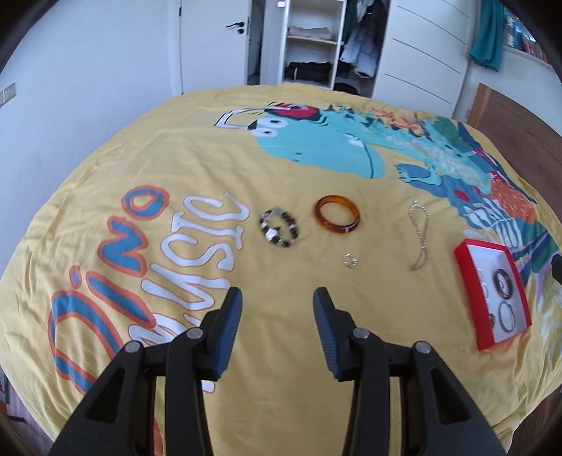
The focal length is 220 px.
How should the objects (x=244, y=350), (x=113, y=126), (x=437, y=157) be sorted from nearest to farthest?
1. (x=244, y=350)
2. (x=437, y=157)
3. (x=113, y=126)

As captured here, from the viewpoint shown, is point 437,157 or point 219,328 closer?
point 219,328

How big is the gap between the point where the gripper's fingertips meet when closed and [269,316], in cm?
11.2

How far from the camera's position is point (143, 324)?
0.627ft

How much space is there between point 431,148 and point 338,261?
68.9 cm

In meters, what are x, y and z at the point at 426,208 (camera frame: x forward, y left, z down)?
(0.377, -0.315, -0.060)

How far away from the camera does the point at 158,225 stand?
11.43 inches

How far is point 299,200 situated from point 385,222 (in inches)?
6.10

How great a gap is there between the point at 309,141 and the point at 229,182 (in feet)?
0.84

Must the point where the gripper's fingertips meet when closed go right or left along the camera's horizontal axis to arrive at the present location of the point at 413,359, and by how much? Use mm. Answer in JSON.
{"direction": "right", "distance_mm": 50}

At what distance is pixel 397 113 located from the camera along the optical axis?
2.826ft

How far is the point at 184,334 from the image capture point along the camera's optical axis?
0.07 m

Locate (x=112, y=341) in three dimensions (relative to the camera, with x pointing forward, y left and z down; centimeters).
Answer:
(17.0, 18.9, 11.9)

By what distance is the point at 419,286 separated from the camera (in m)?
0.27

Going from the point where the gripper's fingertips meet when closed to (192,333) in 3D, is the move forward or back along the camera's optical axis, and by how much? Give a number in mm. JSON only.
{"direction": "back", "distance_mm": 56}

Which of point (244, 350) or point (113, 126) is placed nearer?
point (244, 350)

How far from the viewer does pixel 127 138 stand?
0.53 meters

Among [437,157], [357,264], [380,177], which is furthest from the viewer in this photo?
[437,157]

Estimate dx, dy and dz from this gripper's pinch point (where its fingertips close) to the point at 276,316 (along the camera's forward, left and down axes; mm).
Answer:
(98, 2, 54)

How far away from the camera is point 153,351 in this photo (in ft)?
0.22

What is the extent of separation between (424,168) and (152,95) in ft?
7.00

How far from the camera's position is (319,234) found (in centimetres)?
31.6

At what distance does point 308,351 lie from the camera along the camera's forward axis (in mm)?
204

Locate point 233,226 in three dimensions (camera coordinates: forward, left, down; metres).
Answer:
(0.304, 0.064, -0.015)

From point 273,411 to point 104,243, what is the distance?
1.071 ft

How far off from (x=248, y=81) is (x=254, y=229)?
1.71 meters

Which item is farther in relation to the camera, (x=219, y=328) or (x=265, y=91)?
(x=265, y=91)
